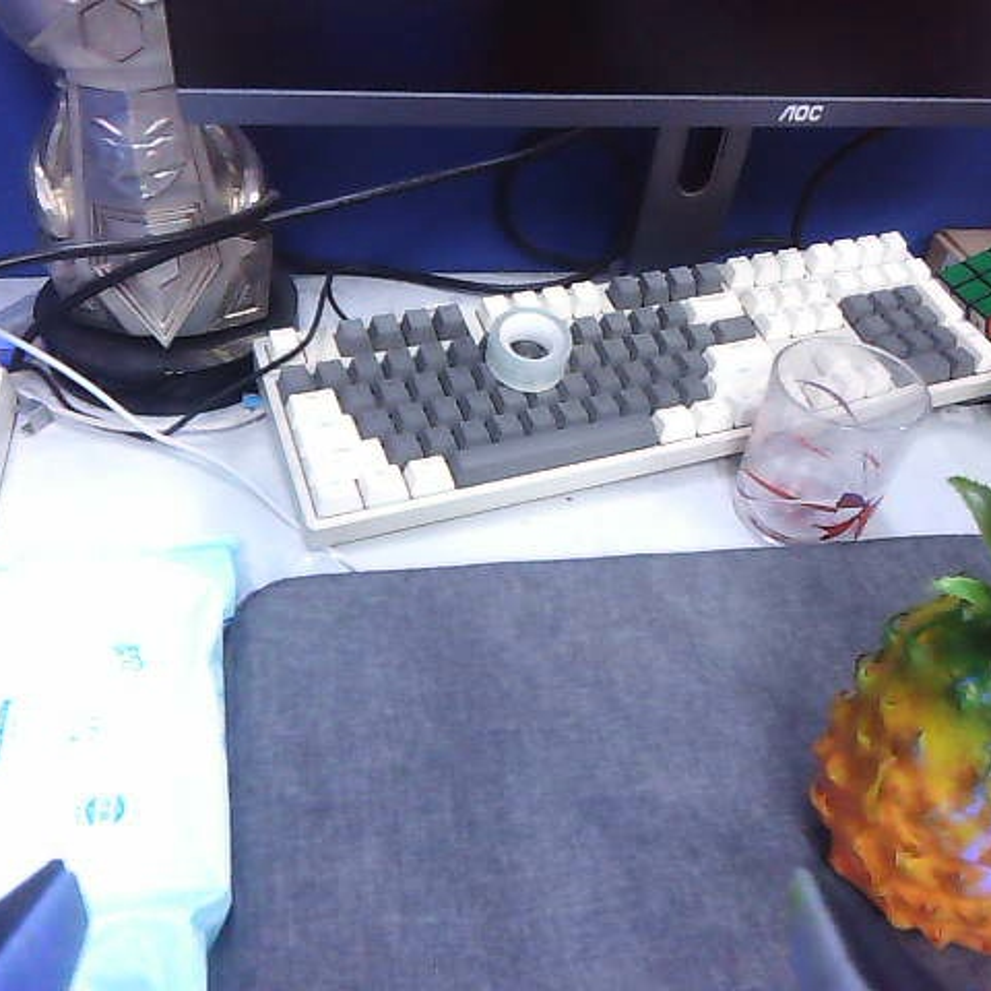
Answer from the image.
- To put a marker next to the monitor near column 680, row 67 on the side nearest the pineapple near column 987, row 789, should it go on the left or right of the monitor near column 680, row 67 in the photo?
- right
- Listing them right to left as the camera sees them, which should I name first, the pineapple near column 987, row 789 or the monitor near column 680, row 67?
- the pineapple
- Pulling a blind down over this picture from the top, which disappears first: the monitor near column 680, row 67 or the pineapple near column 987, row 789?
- the monitor
